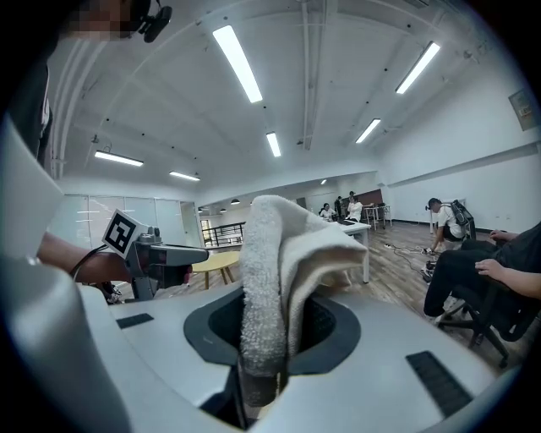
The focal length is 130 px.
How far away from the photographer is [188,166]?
13.913 feet

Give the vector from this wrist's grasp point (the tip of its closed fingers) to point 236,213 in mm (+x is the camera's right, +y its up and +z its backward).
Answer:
(-1719, 251, -5779)

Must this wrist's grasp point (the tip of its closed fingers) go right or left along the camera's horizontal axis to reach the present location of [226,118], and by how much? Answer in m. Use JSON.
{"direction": "left", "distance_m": 1.174}

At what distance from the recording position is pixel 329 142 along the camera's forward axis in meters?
4.16

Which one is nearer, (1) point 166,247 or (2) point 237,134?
(1) point 166,247

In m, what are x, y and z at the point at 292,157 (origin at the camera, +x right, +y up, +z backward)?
(0.784, 2.349, -4.686)

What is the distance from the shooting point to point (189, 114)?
2.18 meters

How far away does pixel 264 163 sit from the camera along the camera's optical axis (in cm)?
486.9

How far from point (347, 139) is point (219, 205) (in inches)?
245.43

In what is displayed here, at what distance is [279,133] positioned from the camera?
3.58 meters

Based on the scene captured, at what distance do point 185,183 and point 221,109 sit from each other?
3.74m

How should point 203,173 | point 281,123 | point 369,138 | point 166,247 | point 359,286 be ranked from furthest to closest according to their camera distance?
point 203,173
point 369,138
point 281,123
point 359,286
point 166,247

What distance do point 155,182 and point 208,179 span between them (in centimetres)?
225.9

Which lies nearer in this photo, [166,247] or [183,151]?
[166,247]

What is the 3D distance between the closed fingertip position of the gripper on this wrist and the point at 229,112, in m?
3.66

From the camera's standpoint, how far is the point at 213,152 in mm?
4015

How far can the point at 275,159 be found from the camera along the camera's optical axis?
4.79 m

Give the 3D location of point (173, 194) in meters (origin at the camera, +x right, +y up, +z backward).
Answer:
(-3.881, 0.928, -4.225)

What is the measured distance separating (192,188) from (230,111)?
4.03 metres

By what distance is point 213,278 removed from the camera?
2.38m

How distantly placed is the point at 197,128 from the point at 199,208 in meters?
3.97

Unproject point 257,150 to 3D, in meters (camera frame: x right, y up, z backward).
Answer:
(-0.579, 2.505, -4.443)

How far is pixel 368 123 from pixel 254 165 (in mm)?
4327

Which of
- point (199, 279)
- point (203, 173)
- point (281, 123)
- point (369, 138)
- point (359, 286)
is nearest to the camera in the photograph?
point (359, 286)

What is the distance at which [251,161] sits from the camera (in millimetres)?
4916

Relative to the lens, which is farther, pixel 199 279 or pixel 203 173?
pixel 203 173

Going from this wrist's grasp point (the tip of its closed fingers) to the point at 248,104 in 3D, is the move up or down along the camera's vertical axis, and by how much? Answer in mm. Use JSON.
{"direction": "up", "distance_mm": 2653}
